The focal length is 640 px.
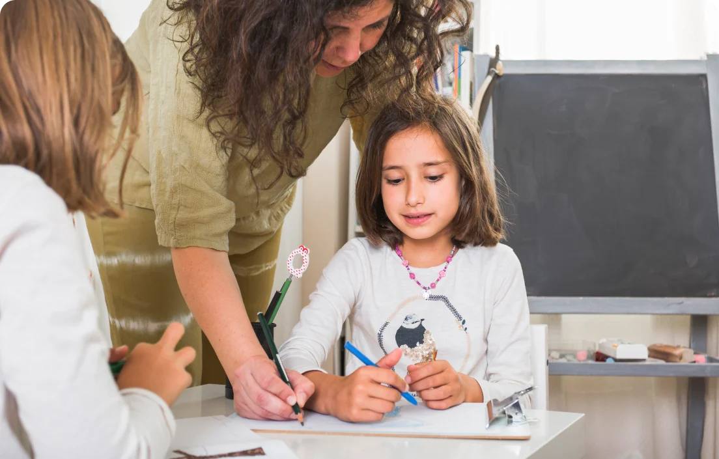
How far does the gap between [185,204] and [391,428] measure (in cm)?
38

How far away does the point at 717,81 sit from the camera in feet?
5.65

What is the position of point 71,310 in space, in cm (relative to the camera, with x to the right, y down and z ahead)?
(-17, 5, 37)

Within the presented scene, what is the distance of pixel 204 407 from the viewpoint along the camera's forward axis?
0.81 meters

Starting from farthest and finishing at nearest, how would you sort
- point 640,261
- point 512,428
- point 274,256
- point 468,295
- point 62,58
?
1. point 640,261
2. point 274,256
3. point 468,295
4. point 512,428
5. point 62,58

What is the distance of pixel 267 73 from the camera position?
799 millimetres

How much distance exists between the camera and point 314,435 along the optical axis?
643mm

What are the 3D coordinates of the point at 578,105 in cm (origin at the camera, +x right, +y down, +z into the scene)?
(60, -34, 175)

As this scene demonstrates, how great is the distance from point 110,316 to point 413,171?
568mm

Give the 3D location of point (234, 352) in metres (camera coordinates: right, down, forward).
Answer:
(-0.14, 0.14, 0.74)

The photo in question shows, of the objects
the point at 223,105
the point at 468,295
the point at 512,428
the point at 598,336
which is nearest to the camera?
the point at 512,428

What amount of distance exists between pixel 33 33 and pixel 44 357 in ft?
0.70

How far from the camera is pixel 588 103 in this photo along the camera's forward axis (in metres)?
1.75

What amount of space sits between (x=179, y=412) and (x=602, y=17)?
1.83 meters

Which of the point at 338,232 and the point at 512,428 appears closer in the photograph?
the point at 512,428

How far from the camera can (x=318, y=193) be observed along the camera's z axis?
2170 millimetres

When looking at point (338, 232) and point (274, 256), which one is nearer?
point (274, 256)

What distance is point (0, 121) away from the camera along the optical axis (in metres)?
0.41

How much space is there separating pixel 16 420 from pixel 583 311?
147 centimetres

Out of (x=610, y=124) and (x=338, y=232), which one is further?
(x=338, y=232)

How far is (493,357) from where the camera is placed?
41.3 inches

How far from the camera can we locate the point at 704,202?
167 centimetres

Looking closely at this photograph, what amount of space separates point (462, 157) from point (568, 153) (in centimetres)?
75
